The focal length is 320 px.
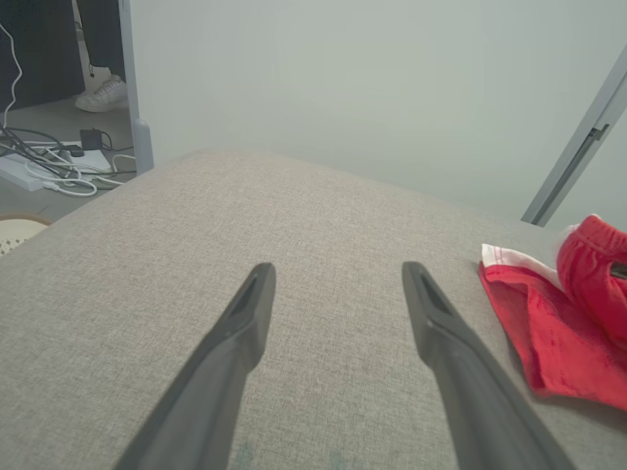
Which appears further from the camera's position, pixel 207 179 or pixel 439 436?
pixel 207 179

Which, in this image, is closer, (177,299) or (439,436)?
(439,436)

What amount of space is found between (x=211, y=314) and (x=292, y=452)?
0.327 ft

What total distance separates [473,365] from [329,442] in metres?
0.13

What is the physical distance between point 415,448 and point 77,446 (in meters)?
0.16

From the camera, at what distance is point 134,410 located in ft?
0.54

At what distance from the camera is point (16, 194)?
0.98 m

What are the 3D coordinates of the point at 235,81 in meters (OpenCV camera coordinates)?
(-0.168, -0.336, 0.733)

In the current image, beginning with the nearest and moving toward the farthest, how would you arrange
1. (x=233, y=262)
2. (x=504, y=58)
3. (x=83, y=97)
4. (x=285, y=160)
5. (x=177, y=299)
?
(x=177, y=299)
(x=233, y=262)
(x=285, y=160)
(x=504, y=58)
(x=83, y=97)

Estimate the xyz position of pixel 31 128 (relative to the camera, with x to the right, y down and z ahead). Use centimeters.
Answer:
(-113.0, -42.5, 137.2)

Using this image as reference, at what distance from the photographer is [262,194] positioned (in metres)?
0.37

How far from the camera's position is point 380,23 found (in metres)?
0.60

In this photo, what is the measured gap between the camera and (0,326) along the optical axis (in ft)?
0.64

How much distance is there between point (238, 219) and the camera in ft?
1.03

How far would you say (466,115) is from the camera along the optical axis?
646 millimetres

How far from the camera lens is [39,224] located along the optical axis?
2.090ft

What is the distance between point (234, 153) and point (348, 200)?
19.6cm

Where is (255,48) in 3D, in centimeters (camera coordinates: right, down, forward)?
(-11.8, -38.4, 68.4)

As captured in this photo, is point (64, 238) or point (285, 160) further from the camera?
point (285, 160)

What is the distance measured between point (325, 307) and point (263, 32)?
2.091 ft

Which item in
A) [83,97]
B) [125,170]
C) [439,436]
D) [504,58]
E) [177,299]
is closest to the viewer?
[439,436]

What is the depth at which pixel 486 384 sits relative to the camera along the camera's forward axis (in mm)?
59

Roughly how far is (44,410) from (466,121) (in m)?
0.74
